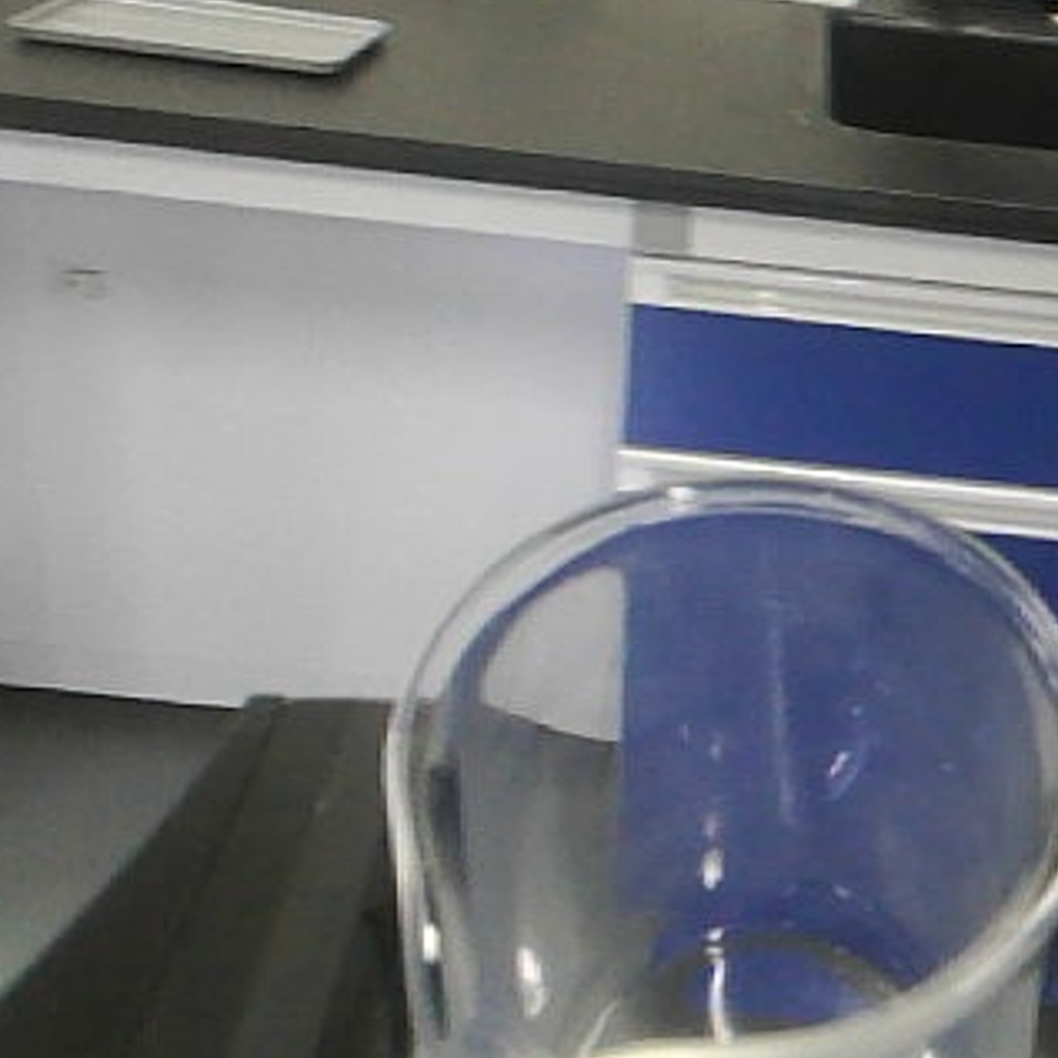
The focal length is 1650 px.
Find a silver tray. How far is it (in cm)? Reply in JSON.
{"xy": [95, 15], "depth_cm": 122.9}
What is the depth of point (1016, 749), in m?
0.120
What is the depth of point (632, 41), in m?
1.371
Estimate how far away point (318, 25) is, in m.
1.281
